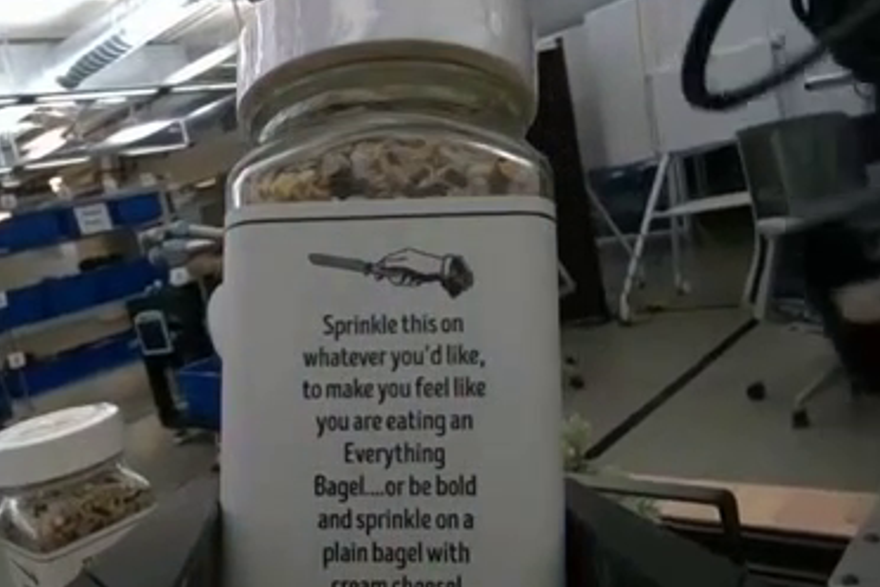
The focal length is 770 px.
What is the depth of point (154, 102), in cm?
491.3
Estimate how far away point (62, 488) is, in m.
0.230
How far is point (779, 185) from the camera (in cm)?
282.6
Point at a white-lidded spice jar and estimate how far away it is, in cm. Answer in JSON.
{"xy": [391, 391], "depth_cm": 9.1}
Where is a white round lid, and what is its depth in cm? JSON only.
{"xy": [60, 443], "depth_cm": 22.8}
